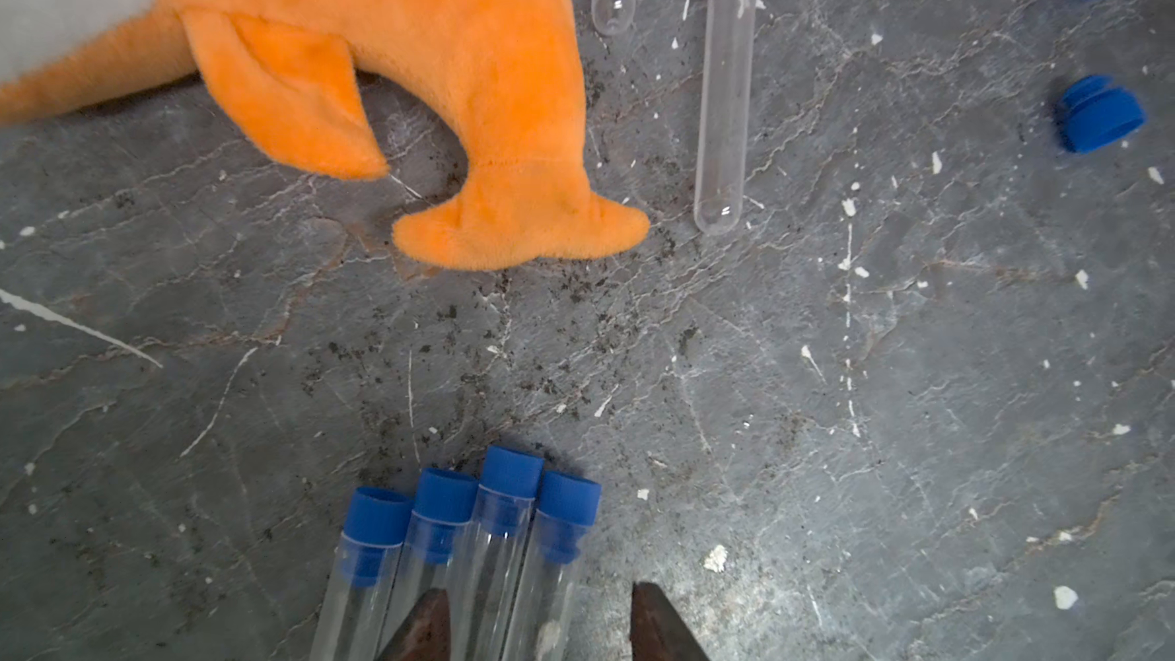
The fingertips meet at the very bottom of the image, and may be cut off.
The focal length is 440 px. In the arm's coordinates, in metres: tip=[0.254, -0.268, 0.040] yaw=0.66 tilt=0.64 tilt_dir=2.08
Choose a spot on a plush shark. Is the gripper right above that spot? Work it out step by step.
Plush shark: pixel (497, 125)
Spot straight below the gripper: (529, 577)
Offset right in the picture ≈ -0.011 m
Offset up in the picture ≈ 0.108 m
Picture right, in the arm's axes = (cos(yaw), sin(yaw)) = (cos(0.66), sin(0.66)) = (0.790, 0.613)
Picture up, in the arm's axes = (-sin(yaw), cos(yaw)) = (-0.613, 0.790)
Move = offset right × picture right + offset up × picture up = -0.011 × (0.790, 0.613) + 0.108 × (-0.613, 0.790) = (-0.075, 0.079) m
Target = tip + move = (0.254, -0.268) + (-0.075, 0.079) = (0.179, -0.189) m
Distance to move = √((-0.075)² + 0.079²) = 0.109 m
Lined up (within 0.02 m)? 0.109 ≥ 0.02, so no
